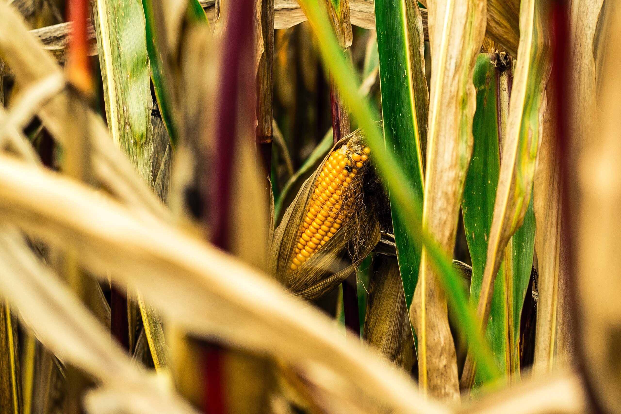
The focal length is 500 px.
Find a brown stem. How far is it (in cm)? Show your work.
Position in the image: (338, 114)
Opposite edges: (331, 79), (342, 137)
Size in pixels = √((342 - 331)² + (137 - 79)²) = 59 px
Actual size ≈ 7.6 cm
Depth = focal length × actual size / size in pixels = 500 × 7.6 / 59 = 64.4 cm
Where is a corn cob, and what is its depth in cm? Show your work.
Position in the image: (328, 201)
Opposite edges: (294, 269), (351, 149)
Size in pixels = √((351 - 294)² + (269 - 149)²) = 133 px
Actual size ≈ 16.0 cm
Depth = focal length × actual size / size in pixels = 500 × 16.0 / 133 = 60.2 cm
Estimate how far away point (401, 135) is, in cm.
51.6
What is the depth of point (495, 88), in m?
0.548
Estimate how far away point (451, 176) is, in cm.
38.7
